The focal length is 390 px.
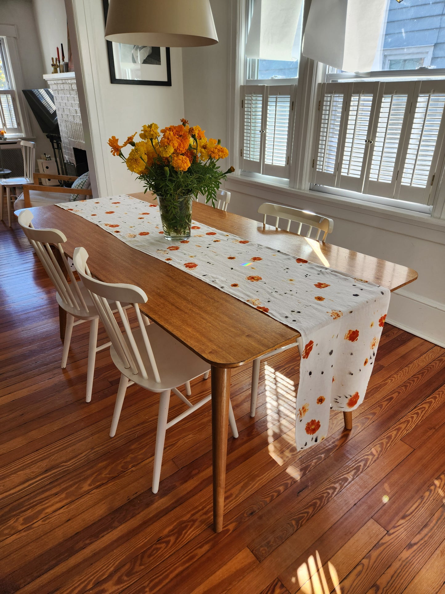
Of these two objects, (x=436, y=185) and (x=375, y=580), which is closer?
(x=375, y=580)

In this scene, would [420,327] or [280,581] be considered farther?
[420,327]

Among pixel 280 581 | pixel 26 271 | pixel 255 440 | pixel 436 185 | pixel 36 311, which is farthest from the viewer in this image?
pixel 26 271

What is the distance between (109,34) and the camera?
4.56 feet

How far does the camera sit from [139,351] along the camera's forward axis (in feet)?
4.81

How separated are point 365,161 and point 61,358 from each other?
2.17m

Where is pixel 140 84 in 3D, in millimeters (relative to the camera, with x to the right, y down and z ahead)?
(-722, -1880, 3412)

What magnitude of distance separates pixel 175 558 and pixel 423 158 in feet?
7.34

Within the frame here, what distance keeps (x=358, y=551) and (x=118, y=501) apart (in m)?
0.85

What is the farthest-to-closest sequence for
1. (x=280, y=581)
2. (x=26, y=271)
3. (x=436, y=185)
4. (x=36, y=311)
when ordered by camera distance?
(x=26, y=271) → (x=36, y=311) → (x=436, y=185) → (x=280, y=581)

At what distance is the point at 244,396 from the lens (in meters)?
1.94

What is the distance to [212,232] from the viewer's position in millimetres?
1915

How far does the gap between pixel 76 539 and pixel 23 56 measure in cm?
687

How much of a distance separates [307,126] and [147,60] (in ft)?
5.57

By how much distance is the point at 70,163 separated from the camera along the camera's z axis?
5629mm

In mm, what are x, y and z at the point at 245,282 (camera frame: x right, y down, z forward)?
(84, -53, 1390)

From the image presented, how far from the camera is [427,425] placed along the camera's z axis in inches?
69.6

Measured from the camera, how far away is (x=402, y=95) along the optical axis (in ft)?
7.00

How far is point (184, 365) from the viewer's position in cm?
140

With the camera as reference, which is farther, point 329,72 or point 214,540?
point 329,72

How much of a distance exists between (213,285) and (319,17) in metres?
1.99

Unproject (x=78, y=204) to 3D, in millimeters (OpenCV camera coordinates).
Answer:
(-877, -565, 2352)

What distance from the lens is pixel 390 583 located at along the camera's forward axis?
119cm
